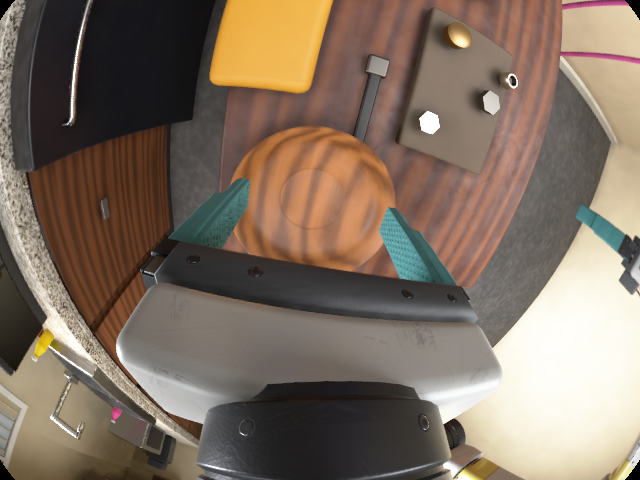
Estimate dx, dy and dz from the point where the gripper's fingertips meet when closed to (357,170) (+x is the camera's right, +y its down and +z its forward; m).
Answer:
(0.061, -0.084, 0.175)

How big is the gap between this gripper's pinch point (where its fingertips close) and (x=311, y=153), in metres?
0.196

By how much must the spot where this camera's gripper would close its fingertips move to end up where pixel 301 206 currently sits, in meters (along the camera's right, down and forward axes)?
(-0.031, -0.031, 0.222)

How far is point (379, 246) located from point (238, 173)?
250mm

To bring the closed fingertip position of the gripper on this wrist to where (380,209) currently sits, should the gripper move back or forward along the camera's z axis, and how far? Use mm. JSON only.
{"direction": "forward", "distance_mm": 191}

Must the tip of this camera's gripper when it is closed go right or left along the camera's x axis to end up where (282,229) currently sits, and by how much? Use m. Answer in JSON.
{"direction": "left", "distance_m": 0.066}

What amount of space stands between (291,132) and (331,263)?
23.9cm

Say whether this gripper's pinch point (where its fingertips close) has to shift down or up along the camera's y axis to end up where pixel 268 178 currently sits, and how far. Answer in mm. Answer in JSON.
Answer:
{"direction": "up", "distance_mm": 73}

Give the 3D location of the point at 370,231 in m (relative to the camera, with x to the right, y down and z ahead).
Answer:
(0.088, -0.015, 0.400)

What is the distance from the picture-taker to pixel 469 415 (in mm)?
2133

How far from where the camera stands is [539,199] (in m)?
1.182

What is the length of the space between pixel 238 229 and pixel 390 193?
0.810 feet

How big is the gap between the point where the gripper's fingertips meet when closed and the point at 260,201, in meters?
0.229

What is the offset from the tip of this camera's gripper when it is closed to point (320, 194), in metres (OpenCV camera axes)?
(0.003, -0.050, 0.210)

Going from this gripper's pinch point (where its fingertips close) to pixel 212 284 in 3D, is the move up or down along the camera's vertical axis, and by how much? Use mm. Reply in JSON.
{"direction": "down", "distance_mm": 39}

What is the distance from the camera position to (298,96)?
12.36 inches

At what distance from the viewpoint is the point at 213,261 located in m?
0.068

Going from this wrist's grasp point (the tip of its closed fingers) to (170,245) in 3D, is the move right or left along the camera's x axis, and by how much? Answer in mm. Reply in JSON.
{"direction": "left", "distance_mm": 59}

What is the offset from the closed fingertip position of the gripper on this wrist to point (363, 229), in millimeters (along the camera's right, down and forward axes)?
(79, 9, 227)

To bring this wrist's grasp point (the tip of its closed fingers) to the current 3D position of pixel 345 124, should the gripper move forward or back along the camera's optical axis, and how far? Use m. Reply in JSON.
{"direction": "forward", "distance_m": 0.155}
